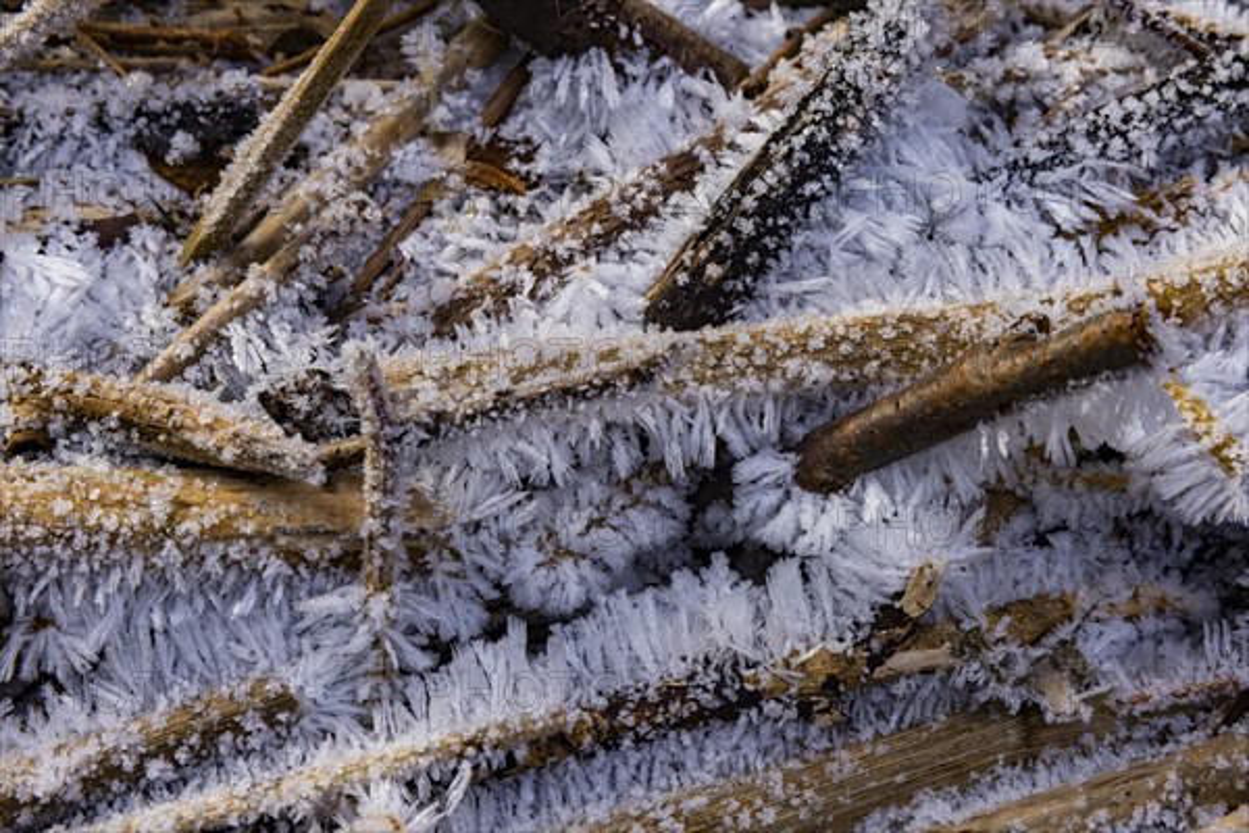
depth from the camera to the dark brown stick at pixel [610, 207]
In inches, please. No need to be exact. 12 inches
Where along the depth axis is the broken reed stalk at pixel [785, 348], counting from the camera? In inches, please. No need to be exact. 12 inches
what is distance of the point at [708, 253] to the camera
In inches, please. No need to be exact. 12 inches
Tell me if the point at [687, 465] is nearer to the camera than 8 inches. Nope
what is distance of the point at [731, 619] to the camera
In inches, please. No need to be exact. 12 inches
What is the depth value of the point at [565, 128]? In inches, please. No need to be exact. 13 inches
